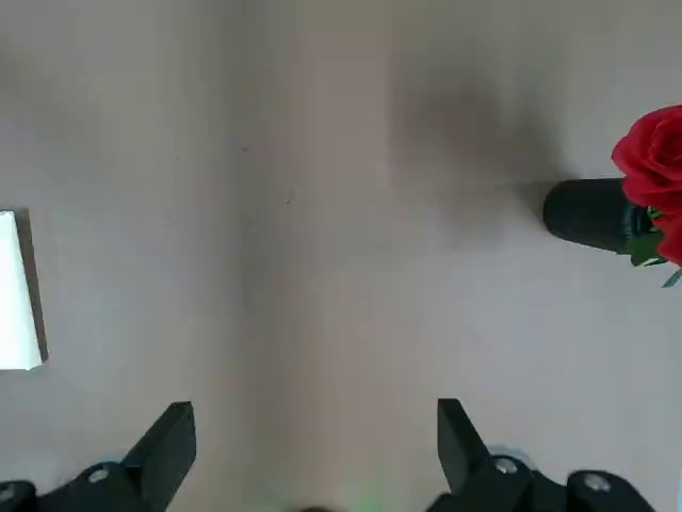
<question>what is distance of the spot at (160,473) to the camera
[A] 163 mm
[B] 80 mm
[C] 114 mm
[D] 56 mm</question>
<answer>[C] 114 mm</answer>
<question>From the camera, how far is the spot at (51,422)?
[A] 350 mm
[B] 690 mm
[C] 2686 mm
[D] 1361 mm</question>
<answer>[B] 690 mm</answer>
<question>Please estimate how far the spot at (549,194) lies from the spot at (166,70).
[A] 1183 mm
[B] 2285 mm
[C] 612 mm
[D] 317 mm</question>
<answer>[C] 612 mm</answer>
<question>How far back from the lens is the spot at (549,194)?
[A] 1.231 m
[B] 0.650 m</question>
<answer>[B] 0.650 m</answer>
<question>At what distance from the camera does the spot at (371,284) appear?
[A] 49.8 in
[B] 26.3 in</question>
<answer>[B] 26.3 in</answer>
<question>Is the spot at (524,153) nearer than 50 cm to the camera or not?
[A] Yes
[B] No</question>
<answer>[B] No</answer>
